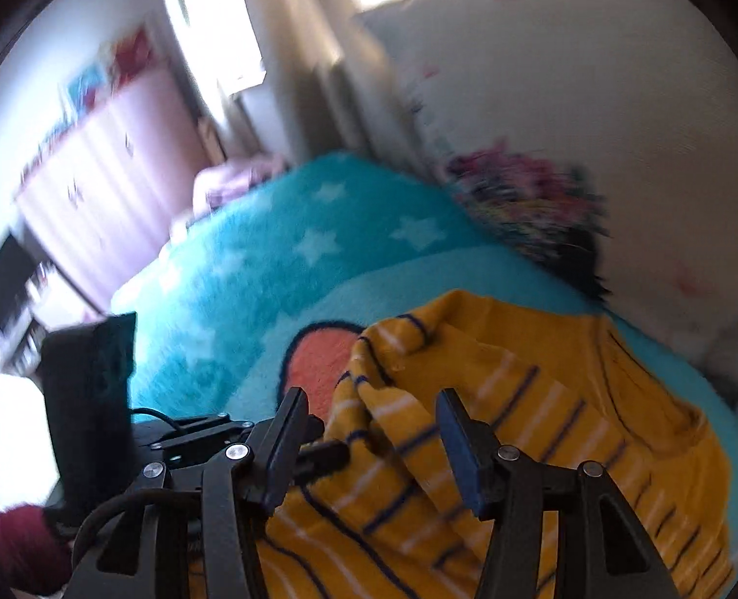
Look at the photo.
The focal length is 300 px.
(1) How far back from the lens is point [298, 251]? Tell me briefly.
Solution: Close to 328 millimetres.
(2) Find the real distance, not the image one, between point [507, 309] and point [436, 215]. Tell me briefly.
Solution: Approximately 152 millimetres.
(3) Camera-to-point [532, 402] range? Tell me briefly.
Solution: Point [532, 402] sits about 159 millimetres away.
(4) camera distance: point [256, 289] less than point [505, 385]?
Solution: nope
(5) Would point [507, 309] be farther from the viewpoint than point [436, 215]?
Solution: nope
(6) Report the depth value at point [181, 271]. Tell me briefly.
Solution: 365 millimetres from the camera.
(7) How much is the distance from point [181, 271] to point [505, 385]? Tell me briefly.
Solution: They're about 415 millimetres apart.
